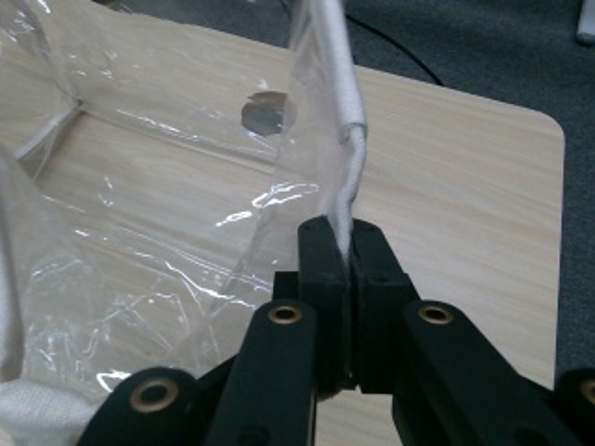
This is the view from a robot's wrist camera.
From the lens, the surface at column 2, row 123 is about 34.9 cm away.
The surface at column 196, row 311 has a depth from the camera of 27.4 cm.
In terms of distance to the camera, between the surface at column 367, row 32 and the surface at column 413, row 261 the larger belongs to the surface at column 367, row 32.
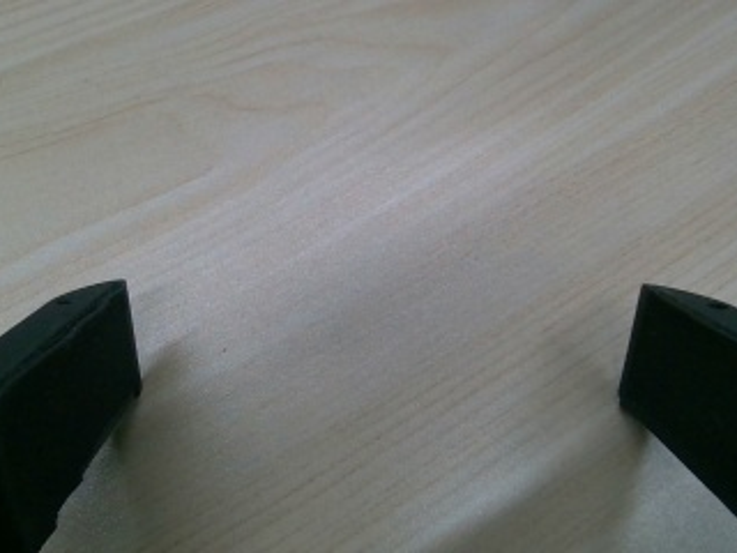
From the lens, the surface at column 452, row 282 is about 11.1 cm away.
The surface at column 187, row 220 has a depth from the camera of 11.3 cm.
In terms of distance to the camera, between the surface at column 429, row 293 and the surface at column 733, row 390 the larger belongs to the surface at column 429, row 293.
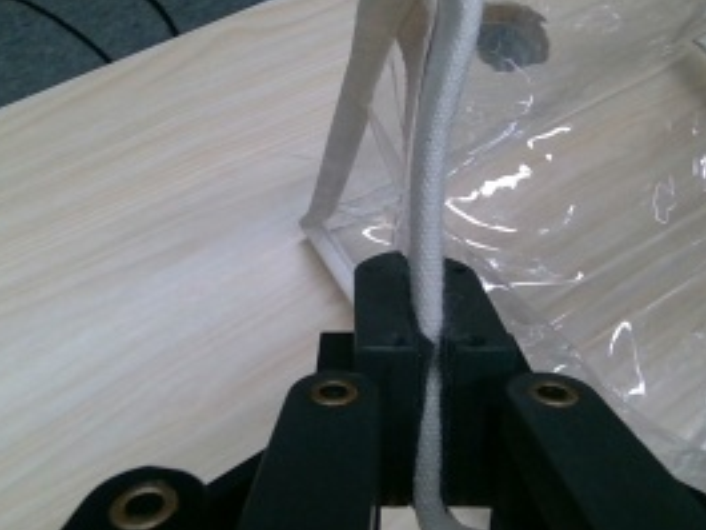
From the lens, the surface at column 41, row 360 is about 25.0 cm away.
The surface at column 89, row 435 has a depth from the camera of 24.0 cm.
